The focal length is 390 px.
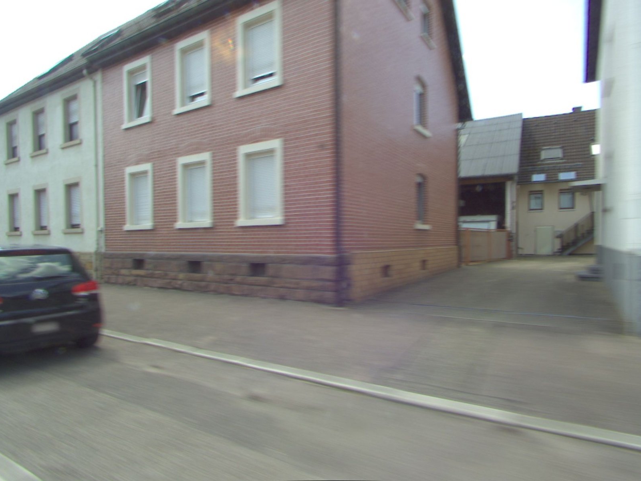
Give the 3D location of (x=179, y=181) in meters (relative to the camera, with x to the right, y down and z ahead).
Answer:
(-3.83, -1.54, 10.86)

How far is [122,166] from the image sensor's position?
490 inches

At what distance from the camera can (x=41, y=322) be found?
4.79 metres

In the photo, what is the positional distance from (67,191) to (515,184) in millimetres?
20546

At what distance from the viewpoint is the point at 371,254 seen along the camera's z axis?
30.8ft

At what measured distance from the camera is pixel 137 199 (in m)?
12.3

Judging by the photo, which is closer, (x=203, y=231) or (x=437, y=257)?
(x=203, y=231)

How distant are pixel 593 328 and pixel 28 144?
19.7 meters

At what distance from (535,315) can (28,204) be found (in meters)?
18.5

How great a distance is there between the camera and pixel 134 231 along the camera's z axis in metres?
12.1

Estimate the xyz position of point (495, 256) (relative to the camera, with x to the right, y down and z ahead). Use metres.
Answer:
(8.82, 0.77, 19.56)

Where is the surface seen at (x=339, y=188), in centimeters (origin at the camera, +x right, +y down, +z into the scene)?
(39, -103, 810)

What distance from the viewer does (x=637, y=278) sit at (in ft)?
17.7

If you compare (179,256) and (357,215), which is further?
(179,256)

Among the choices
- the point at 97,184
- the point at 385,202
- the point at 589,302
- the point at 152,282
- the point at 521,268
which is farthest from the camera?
the point at 521,268

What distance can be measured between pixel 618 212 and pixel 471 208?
19.7 m

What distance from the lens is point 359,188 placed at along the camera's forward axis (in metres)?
8.97

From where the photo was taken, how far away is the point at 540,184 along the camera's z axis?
2522cm

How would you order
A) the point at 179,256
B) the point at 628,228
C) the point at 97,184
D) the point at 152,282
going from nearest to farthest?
the point at 628,228
the point at 179,256
the point at 152,282
the point at 97,184

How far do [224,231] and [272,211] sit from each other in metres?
1.50

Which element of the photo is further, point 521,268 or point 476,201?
point 476,201

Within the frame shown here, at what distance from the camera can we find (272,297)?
8.96 m

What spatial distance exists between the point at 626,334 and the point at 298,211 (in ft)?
20.0
